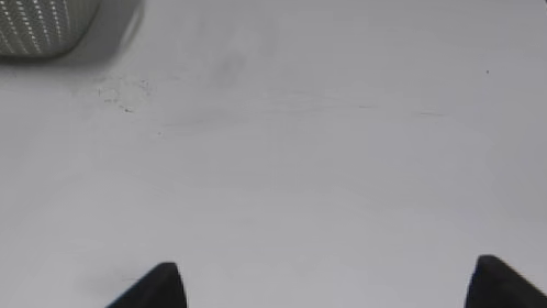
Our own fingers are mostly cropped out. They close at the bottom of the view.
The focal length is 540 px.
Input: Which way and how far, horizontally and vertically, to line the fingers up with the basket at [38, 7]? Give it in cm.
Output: left: 21.1 centimeters / up: 3.0 centimeters
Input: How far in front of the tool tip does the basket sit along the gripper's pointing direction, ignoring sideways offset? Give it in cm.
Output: 33.3 centimeters
